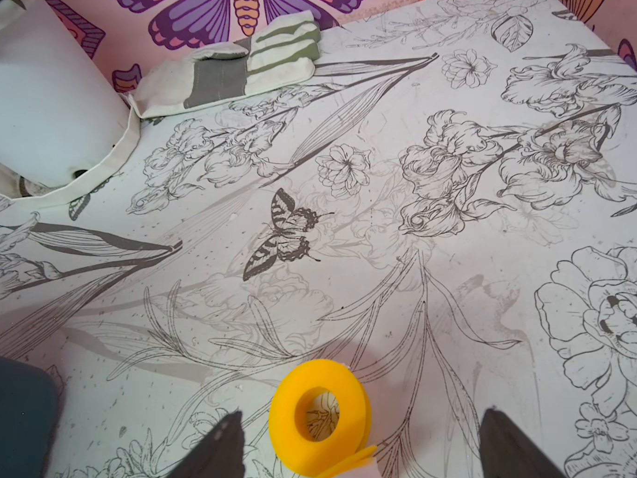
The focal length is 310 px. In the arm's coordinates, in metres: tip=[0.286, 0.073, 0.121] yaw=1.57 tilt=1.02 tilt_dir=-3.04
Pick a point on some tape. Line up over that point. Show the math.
Tape: pixel (318, 377)
Going straight down, the gripper lands at: (395, 446)
Offset right in the picture ≈ -0.044 m
Offset up in the picture ≈ 0.033 m
Picture right, in the arm's axes = (cos(yaw), sin(yaw)) = (cos(1.57), sin(1.57)) = (0.001, 1.000)
Picture up, in the arm's axes = (-sin(yaw), cos(yaw)) = (-1.000, 0.001)
Move = offset right × picture right + offset up × picture up = -0.044 × (0.001, 1.000) + 0.033 × (-1.000, 0.001) = (-0.033, -0.044) m
Target = tip + move = (0.286, 0.073) + (-0.033, -0.044) = (0.253, 0.029) m
Length of the move = √((-0.033)² + (-0.044)²) = 0.055 m
Lined up already (within 0.02 m)? 0.055 ≥ 0.02, so no
